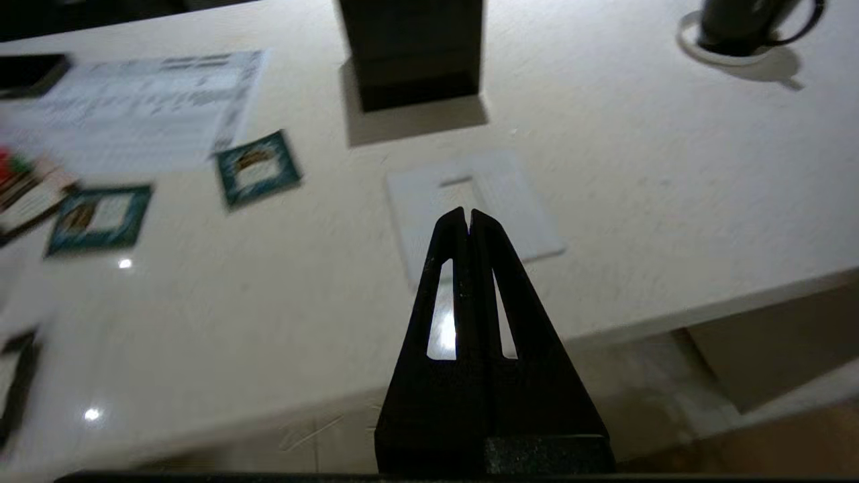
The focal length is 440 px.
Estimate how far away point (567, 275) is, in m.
0.334
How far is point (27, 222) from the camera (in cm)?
37.3
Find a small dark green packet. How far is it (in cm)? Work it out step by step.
Position in the image: (258, 170)
Edges: (221, 181), (291, 156)
Apparent size = √((291 - 221)² + (181 - 156)²) = 74 px
Real size ≈ 6.7 cm
Depth = focal length × real size / apparent size = 440 × 6.7 / 74 = 39.8 cm
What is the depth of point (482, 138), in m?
0.426
